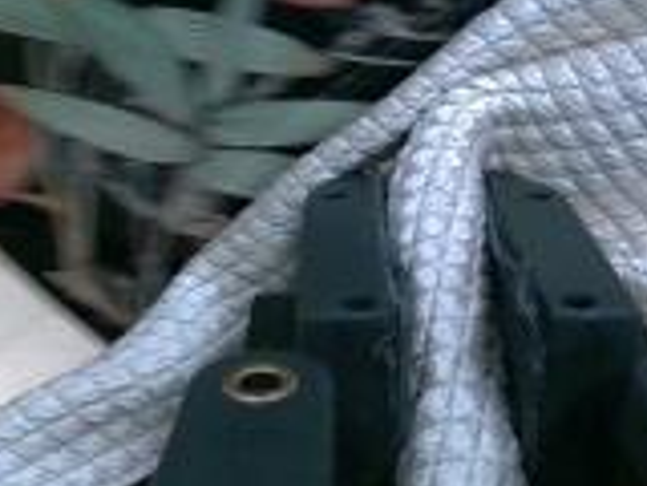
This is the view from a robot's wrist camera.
Tell me if the surface at (402, 402) is beyond 21 cm from the camera. Yes or no?
=> no
please estimate depth for the surface at (539, 407)
=> ~7.9 cm
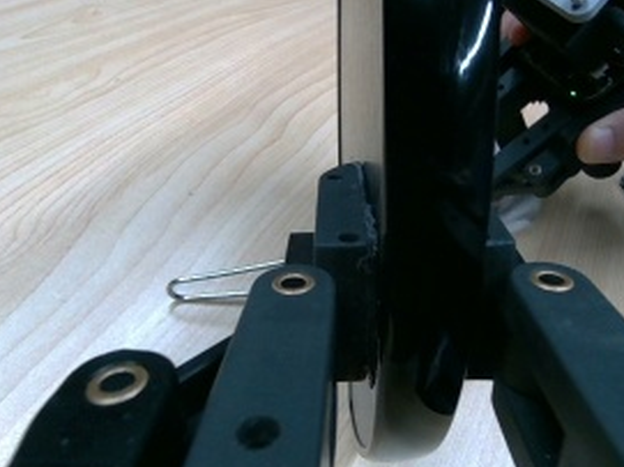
Tell me if the surface at (268, 72) is beyond 20 cm from the camera. Yes or no?
=> yes
please estimate depth for the surface at (505, 300)
=> ~7.6 cm
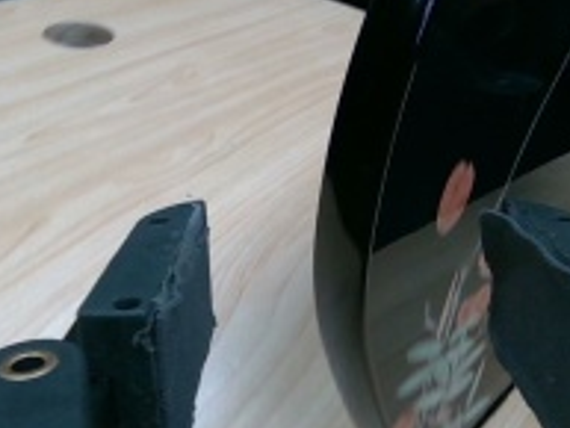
Tell me if the surface at (438, 84) is beyond 6 cm from the camera. Yes or no?
=> yes
please estimate depth for the surface at (541, 370)
=> ~9.1 cm
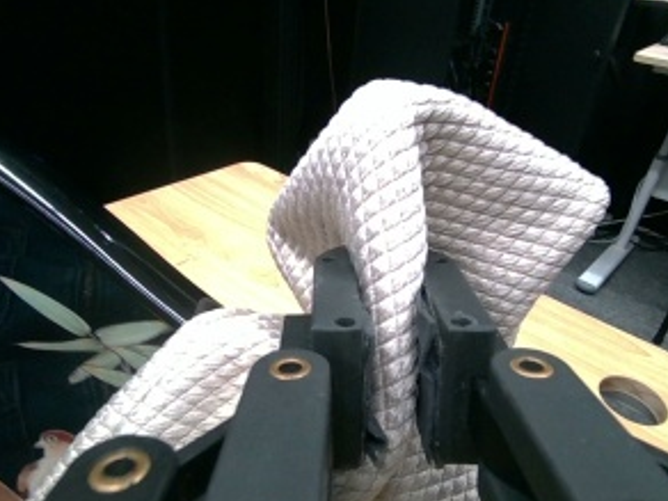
Tell me if the surface at (650, 133) is beyond 300 cm from the camera. Yes or no?
=> no
please estimate depth for the surface at (165, 490)
=> ~5.2 cm
